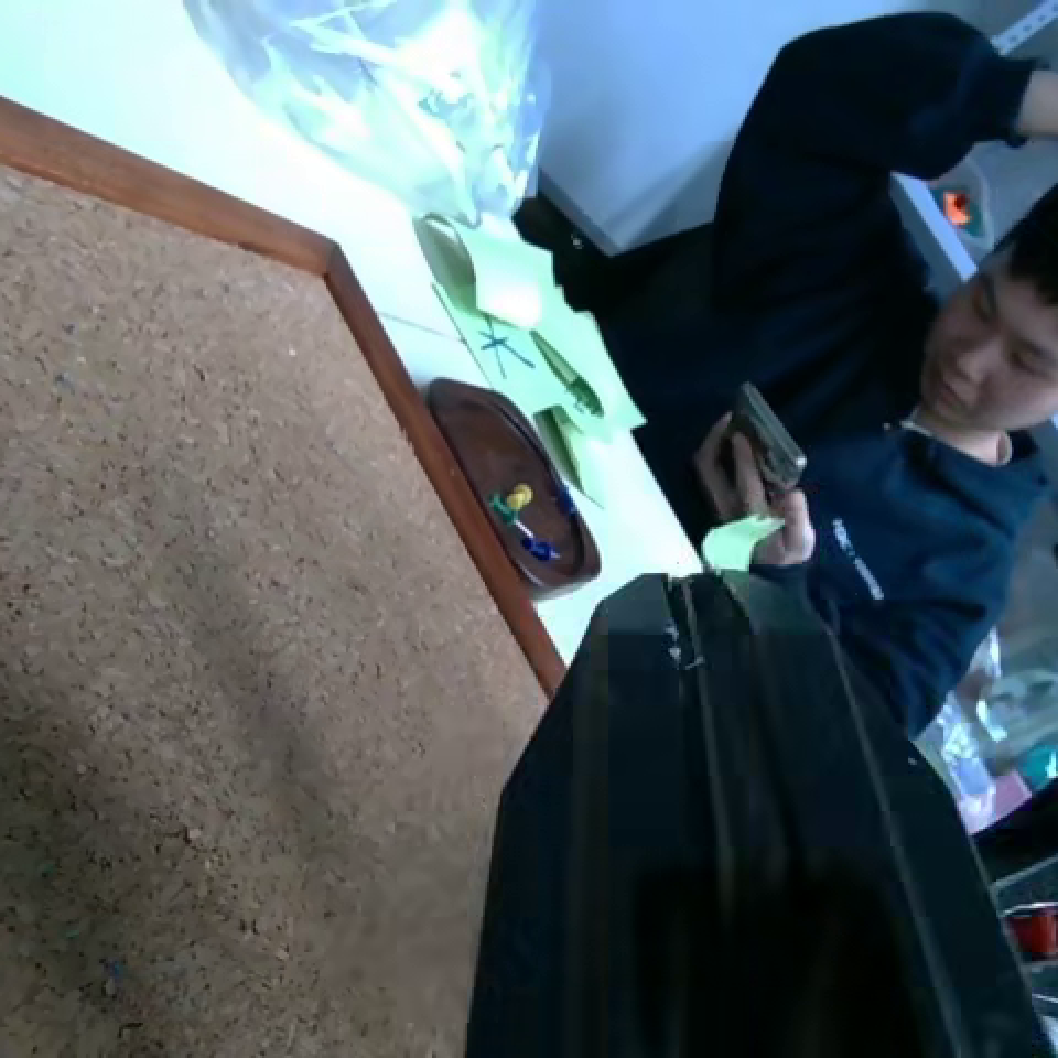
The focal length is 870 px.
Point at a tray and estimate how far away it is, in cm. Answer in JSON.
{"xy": [510, 477], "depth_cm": 34.8}
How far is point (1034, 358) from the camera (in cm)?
69.8
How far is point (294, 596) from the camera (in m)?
0.189
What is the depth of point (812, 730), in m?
0.064
